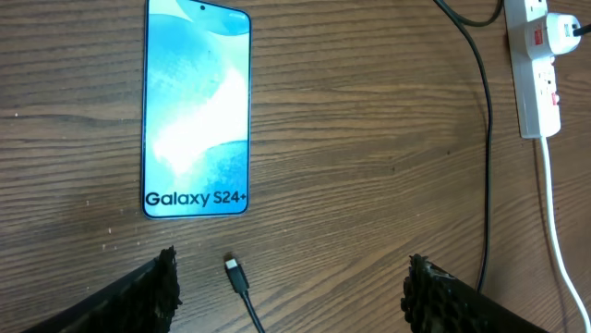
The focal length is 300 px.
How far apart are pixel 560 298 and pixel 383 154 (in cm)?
40.8

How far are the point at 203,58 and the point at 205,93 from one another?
2.6cm

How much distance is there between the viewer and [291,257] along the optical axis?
0.26 m

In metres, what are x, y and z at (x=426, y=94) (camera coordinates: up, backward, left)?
(0.080, -0.331, -0.144)

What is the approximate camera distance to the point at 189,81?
21.7 centimetres

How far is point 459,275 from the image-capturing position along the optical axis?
1.160 ft

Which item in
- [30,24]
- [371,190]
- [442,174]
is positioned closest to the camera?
[30,24]

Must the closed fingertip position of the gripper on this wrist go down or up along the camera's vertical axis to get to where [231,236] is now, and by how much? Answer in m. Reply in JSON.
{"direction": "down", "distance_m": 0.020}

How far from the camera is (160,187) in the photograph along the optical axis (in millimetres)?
208

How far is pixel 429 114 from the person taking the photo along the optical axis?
334 mm

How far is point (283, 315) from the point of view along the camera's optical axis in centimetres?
25.3

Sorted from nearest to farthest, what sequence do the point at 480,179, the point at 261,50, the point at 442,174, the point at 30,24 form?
the point at 30,24 → the point at 261,50 → the point at 442,174 → the point at 480,179

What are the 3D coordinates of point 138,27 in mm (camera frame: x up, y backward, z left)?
(97, -206, 109)

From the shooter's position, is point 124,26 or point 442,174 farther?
point 442,174

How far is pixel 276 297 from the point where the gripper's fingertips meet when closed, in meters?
0.17

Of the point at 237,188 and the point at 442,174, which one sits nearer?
the point at 237,188

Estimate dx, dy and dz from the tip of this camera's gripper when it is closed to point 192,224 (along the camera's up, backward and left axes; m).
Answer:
(-0.008, -0.126, 0.076)

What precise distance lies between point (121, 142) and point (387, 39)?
0.26 m

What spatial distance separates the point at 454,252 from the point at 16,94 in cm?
41.9

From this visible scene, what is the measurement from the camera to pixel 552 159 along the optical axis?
453 millimetres

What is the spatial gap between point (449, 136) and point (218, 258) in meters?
0.29

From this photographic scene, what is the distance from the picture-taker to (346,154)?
0.28 m

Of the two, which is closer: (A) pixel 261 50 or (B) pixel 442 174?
(A) pixel 261 50

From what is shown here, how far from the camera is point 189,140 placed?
0.22 m

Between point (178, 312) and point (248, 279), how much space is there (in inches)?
2.17

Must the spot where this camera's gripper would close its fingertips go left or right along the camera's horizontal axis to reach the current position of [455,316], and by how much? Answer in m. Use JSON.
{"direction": "right", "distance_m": 0.040}

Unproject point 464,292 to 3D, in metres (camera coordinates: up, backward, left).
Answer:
(-0.030, -0.071, -0.040)
